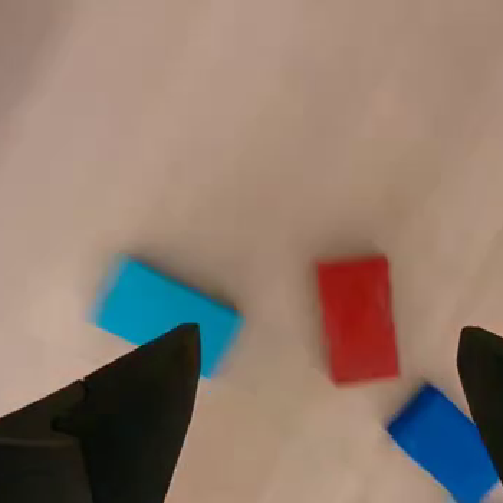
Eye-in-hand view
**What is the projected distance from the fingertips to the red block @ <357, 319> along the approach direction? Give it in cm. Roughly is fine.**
It's 11 cm.

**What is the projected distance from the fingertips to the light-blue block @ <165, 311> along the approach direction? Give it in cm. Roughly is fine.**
It's 10 cm.

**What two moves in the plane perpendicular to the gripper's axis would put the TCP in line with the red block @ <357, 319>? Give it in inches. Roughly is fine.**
Move the gripper 1 in to the right and 2 in down.

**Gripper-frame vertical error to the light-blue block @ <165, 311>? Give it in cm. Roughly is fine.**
It's 4 cm down in the gripper's frame.

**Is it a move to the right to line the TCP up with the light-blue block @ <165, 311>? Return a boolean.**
False

